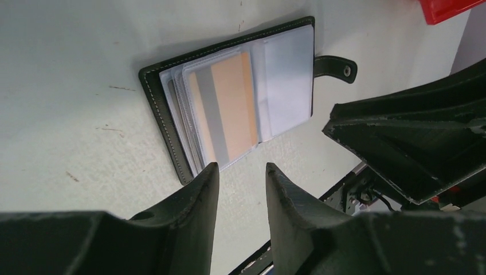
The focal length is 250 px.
(1) how far ahead of the gripper tips is the black wallet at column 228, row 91 along its axis
Use cm.
Solution: 6.4cm
(2) The black wallet is on the left or the right of the end effector?
Solution: Left
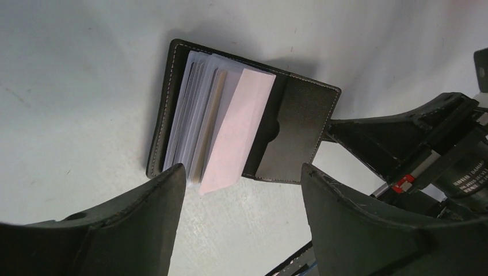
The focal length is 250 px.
(3) how far ahead of the gripper tips is the card holder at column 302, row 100 along its axis
Use cm.
Solution: 8.5cm
(4) The card holder is on the left or the right of the end effector?
Solution: Right
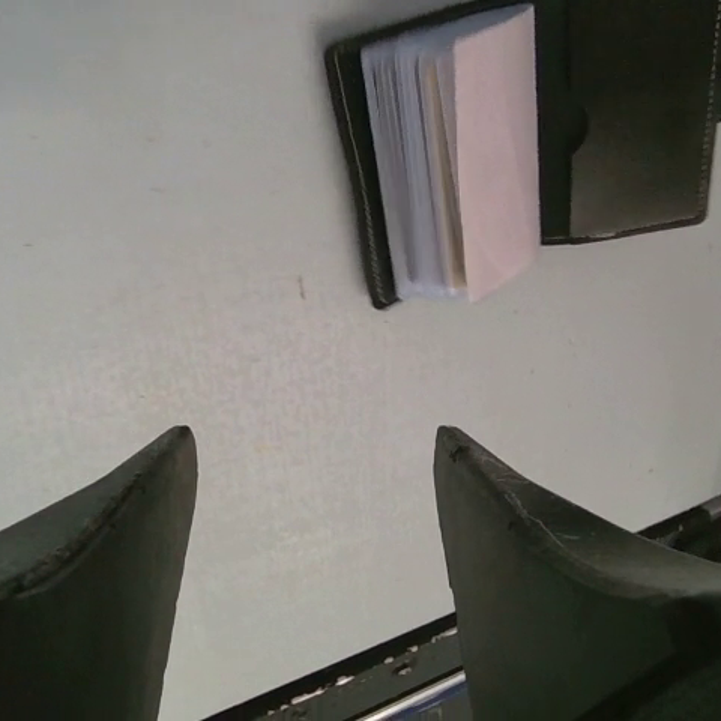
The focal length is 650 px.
(5) how far ahead of the gripper tips is the card holder at column 628, row 59 along its axis
Use cm.
Solution: 15.2cm
(6) The card holder at column 628, row 59 is on the left or the right of the end effector?
Solution: Right
